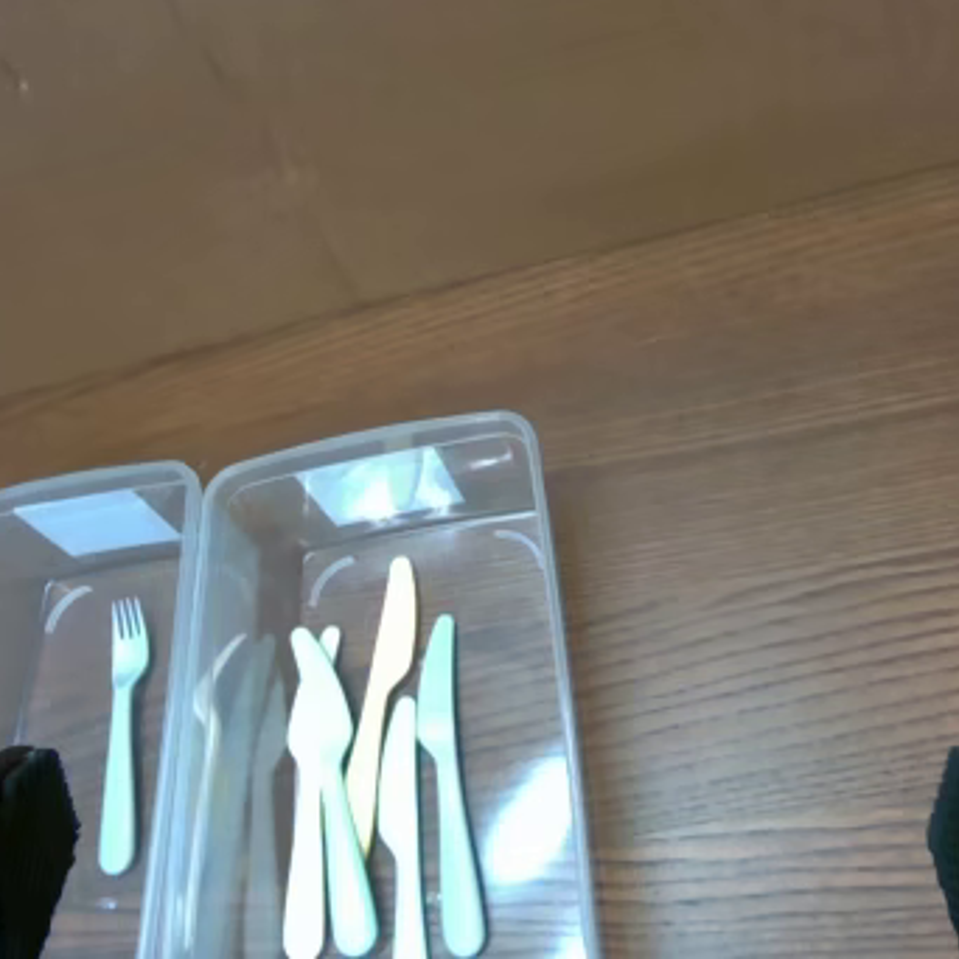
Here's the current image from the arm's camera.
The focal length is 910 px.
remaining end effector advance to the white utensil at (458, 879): 25.0 cm.
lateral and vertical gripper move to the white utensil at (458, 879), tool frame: Left 1.8 cm / down 31.0 cm.
